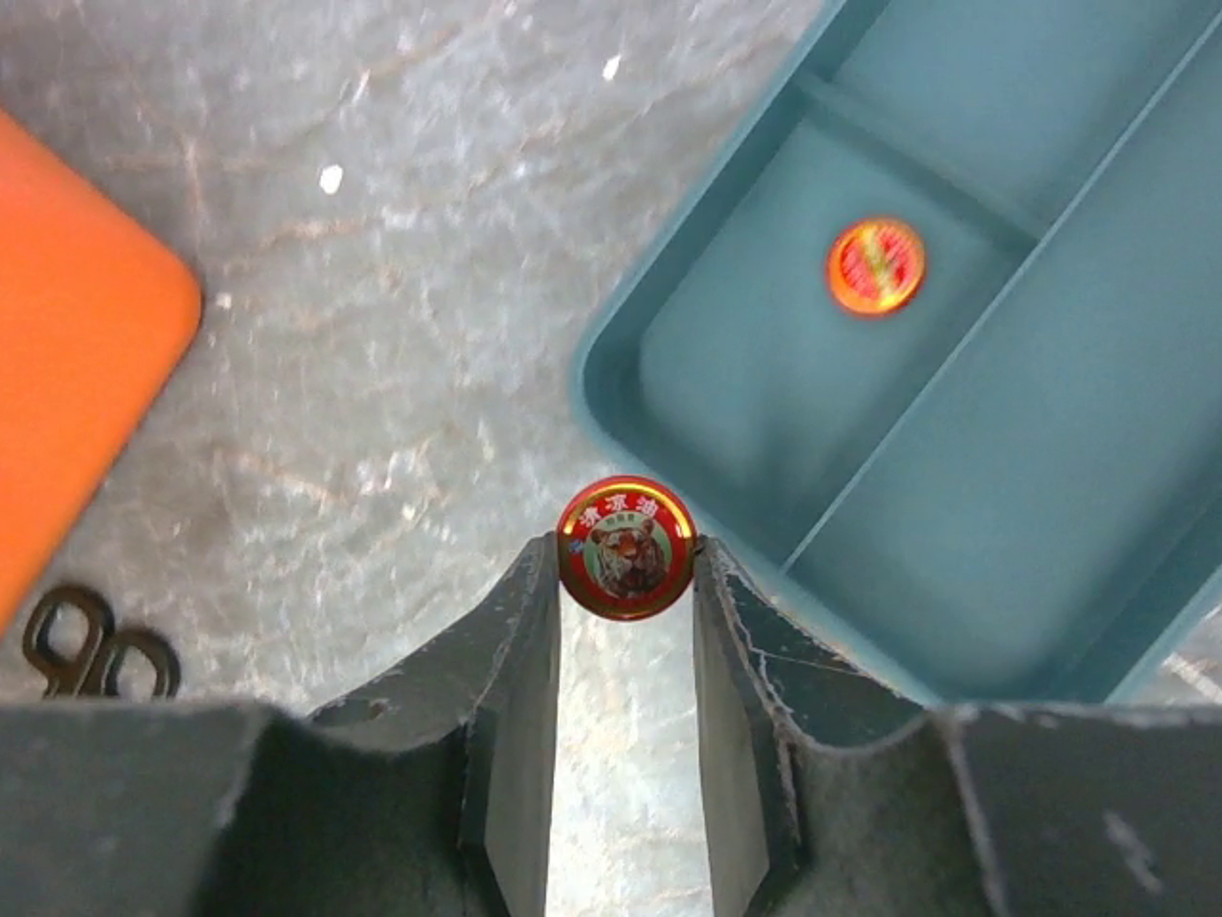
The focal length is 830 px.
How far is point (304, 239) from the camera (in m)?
0.271
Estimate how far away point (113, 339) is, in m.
0.246
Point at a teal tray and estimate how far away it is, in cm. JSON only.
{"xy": [1169, 383], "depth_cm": 21.0}
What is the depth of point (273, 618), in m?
0.268
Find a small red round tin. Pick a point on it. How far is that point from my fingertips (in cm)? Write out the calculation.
Where the fingertips would meet: pixel (628, 554), depth ~ 15.0 cm
Small red round tin: pixel (625, 549), depth ~ 14.8 cm
Forward = object depth - fingertip depth = 14.8 - 15.0 = -0.2 cm
Right of the fingertips ~ -0.1 cm
Down from the fingertips ~ -0.1 cm
Distance = sqrt(forward**2 + right**2 + down**2) = sqrt((-0.2)**2 + (-0.1)**2 + (-0.1)**2) = 0.2 cm
